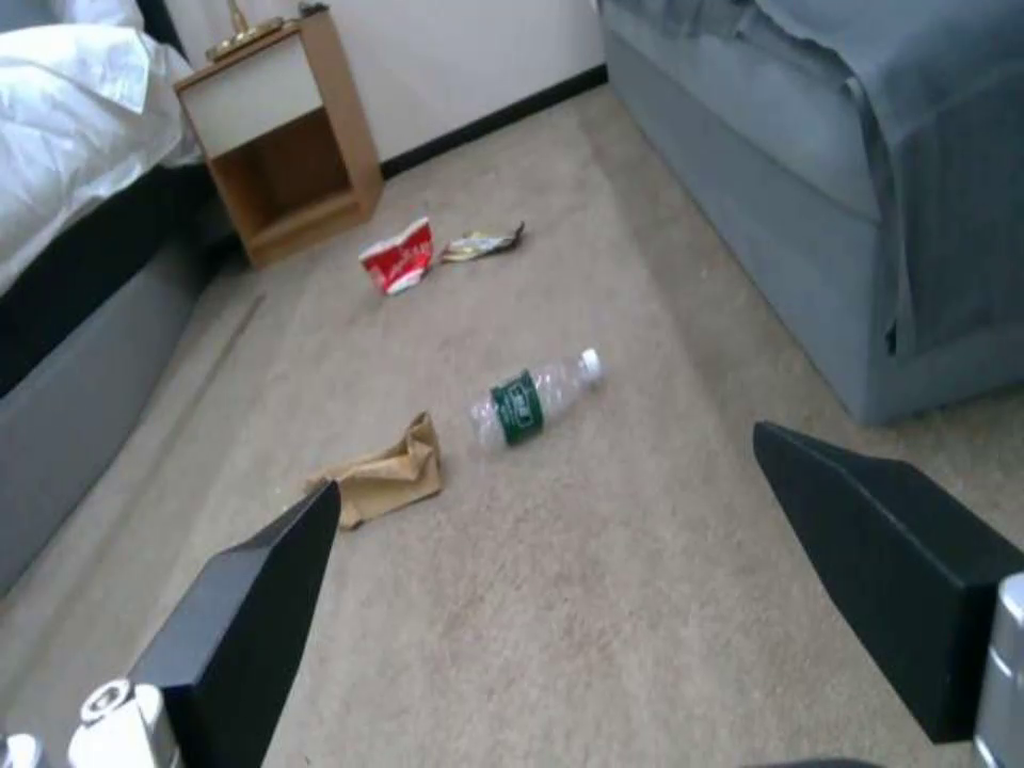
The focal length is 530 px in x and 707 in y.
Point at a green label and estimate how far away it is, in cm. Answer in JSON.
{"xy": [517, 401], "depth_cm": 64.9}
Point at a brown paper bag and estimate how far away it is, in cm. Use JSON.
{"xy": [382, 483], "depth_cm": 65.7}
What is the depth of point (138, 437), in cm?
106.8
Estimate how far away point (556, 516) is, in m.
0.573
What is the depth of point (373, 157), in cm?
169.6
